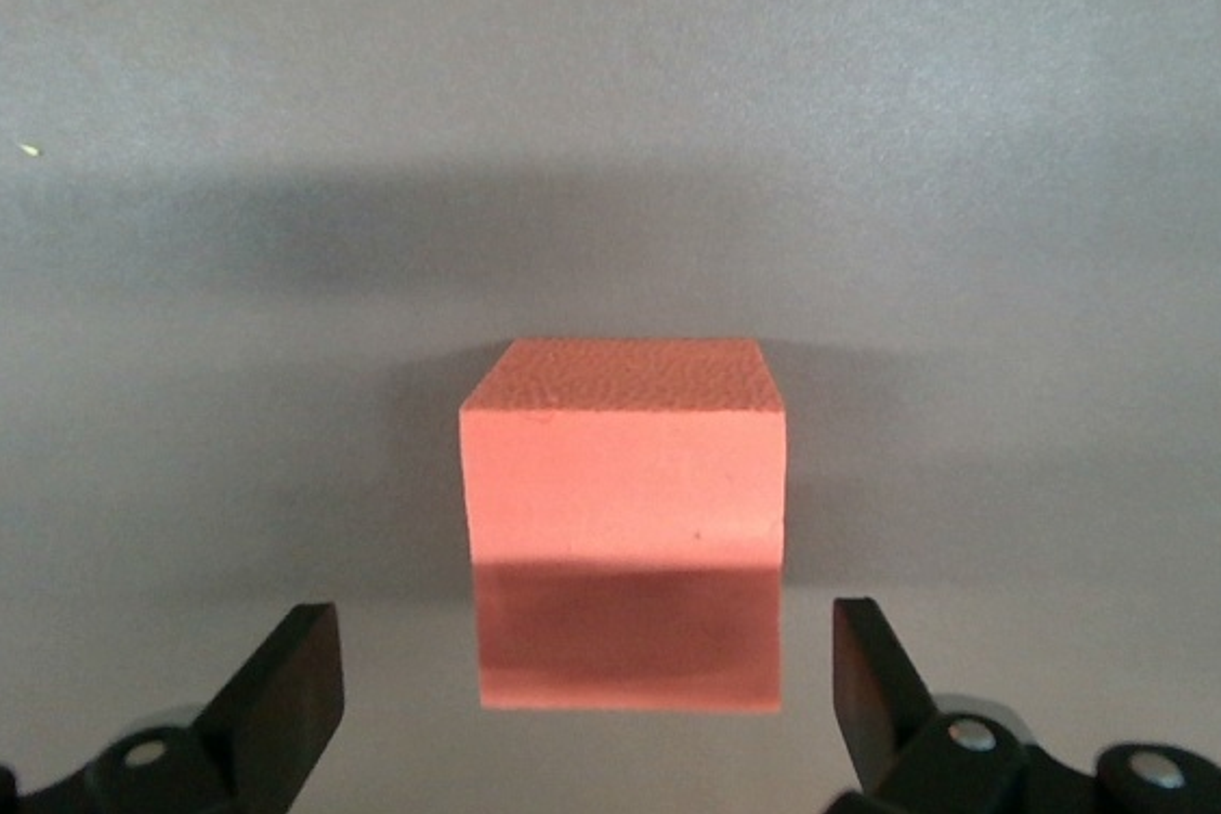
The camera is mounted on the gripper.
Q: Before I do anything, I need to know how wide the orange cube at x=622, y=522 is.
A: 0.058 m.
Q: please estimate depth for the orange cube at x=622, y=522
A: 0.153 m.
